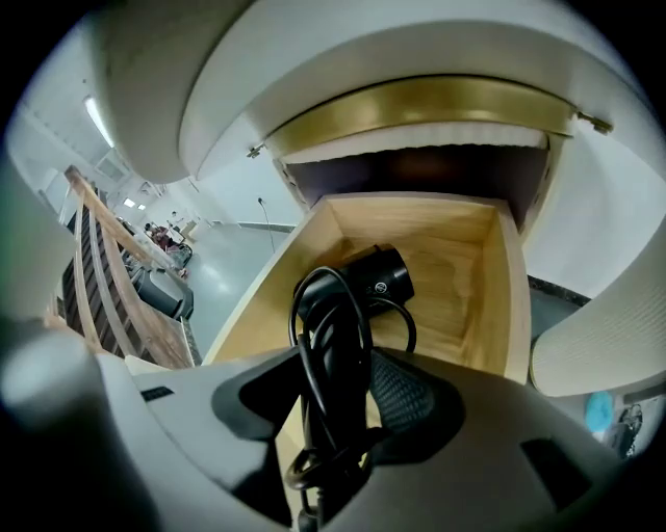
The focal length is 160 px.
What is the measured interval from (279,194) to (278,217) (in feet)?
1.117

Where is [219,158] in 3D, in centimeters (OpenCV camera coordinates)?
(-105.8, -101.7, 107.2)

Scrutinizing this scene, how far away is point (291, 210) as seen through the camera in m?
1.178

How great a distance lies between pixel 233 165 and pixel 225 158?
0.117 metres

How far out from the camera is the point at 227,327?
13.2 centimetres

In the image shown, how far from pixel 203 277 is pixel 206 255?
78.7cm

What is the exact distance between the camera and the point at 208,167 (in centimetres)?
131.4

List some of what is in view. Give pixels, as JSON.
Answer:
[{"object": "dryer", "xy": [367, 277]}, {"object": "open drawer", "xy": [497, 273]}]

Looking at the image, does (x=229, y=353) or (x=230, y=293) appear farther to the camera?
(x=230, y=293)

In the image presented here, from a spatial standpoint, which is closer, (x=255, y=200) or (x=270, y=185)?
(x=270, y=185)

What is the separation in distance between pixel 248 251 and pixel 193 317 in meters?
0.998

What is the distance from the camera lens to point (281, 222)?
1.455 meters

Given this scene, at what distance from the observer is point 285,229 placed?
4.963 feet

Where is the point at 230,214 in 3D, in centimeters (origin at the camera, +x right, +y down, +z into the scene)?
(-167.5, -88.1, 219.5)

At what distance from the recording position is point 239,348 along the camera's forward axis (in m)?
0.135

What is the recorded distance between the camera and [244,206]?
1.638 m

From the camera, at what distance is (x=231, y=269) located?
165.9 cm
